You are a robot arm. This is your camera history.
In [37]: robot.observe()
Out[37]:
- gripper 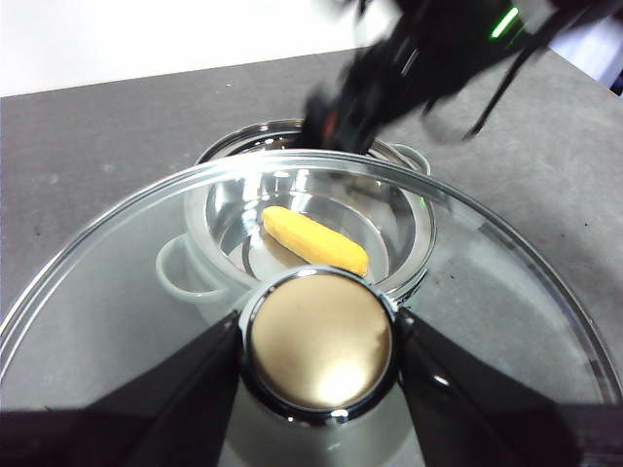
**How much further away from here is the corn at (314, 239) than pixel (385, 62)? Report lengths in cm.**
around 11.4cm

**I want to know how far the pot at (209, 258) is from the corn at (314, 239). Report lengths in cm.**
around 11.2cm

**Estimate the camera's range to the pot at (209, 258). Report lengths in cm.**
around 35.7cm

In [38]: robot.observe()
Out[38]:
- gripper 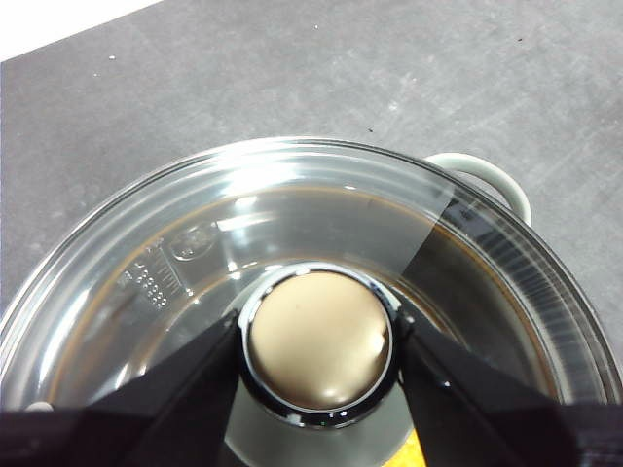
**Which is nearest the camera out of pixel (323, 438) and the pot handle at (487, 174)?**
pixel (323, 438)

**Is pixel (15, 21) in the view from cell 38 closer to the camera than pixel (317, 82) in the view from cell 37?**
yes

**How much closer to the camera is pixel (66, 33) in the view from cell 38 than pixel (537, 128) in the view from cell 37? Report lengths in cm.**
32.0cm

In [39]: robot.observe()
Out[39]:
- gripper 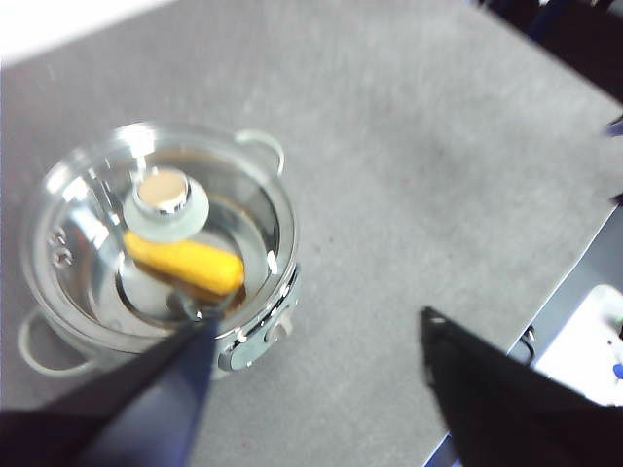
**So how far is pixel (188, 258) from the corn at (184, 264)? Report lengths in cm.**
around 0.8cm

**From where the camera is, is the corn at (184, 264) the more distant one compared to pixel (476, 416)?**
yes

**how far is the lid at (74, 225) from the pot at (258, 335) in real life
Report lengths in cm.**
around 20.4cm

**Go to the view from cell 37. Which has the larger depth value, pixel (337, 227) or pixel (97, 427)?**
pixel (337, 227)

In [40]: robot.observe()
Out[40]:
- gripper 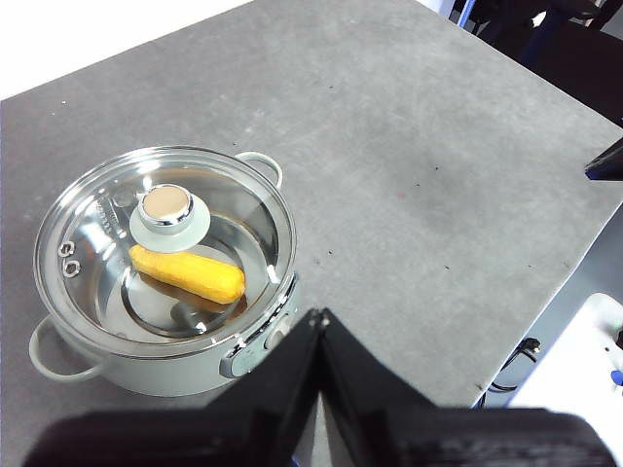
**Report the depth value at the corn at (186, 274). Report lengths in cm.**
around 48.3cm

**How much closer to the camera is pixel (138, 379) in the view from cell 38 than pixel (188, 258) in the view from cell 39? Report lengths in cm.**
37.4cm

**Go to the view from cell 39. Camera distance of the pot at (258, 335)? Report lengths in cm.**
around 40.7cm

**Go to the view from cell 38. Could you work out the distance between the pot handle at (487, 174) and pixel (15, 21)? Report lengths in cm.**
around 46.9cm

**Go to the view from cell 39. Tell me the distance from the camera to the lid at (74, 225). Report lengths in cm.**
around 42.1cm

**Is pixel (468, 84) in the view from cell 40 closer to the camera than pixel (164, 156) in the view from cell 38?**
no

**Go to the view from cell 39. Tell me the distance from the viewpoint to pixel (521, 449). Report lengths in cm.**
around 8.0cm

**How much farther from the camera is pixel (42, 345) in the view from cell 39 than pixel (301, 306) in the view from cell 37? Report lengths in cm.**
36.0cm

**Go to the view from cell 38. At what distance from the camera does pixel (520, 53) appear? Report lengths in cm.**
around 47.9cm

